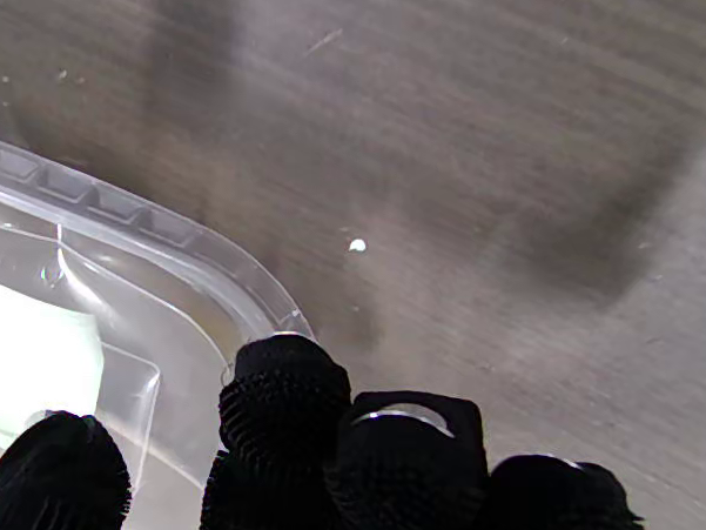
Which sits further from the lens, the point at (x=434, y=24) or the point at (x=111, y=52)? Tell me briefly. The point at (x=111, y=52).
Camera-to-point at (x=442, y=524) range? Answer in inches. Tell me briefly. Looks like 3.5 inches.
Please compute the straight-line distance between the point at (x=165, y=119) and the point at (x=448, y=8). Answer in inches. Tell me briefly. I get 3.1 inches.
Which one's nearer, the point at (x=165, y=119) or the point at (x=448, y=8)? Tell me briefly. The point at (x=448, y=8) is nearer the lens.
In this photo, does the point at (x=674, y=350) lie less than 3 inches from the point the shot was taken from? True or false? False.
